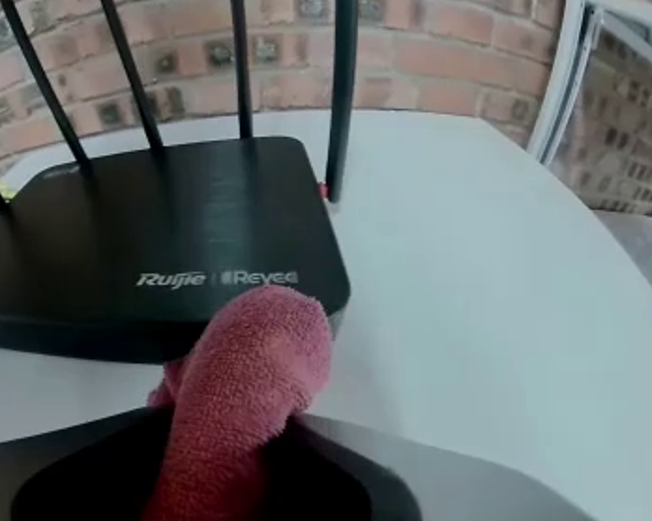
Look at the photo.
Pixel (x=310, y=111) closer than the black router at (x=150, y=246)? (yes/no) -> No
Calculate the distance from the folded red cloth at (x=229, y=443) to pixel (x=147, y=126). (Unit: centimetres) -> 25.0 centimetres
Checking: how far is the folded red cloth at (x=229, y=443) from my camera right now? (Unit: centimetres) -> 6.6 centimetres
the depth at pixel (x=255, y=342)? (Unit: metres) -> 0.084 metres
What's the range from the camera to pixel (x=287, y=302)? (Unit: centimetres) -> 9.9 centimetres
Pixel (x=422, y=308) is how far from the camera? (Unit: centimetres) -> 18.3 centimetres
